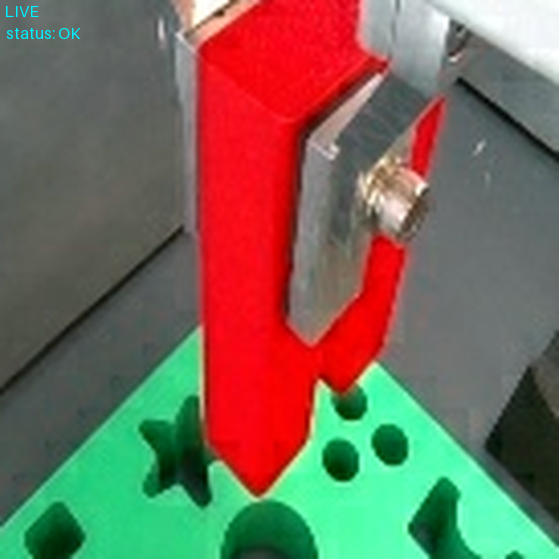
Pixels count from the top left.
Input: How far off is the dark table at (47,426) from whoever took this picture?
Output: 413 mm
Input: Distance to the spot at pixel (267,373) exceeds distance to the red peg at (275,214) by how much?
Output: 27 mm
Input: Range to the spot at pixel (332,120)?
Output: 123 mm
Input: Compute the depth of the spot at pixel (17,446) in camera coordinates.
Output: 403 mm
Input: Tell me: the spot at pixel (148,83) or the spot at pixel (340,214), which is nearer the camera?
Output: the spot at pixel (340,214)
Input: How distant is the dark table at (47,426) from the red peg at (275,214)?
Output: 332 mm
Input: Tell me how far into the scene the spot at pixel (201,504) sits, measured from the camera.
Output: 396 mm
